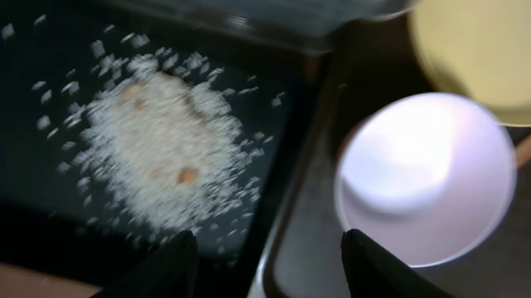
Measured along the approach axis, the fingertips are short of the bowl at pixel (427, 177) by 120 mm.
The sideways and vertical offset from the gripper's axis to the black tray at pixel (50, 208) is 175 mm left and 65 mm down.
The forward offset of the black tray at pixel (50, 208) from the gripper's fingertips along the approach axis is 101 mm.
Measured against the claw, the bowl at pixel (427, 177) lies right.
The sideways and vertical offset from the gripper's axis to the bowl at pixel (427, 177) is 134 mm right and 47 mm down.
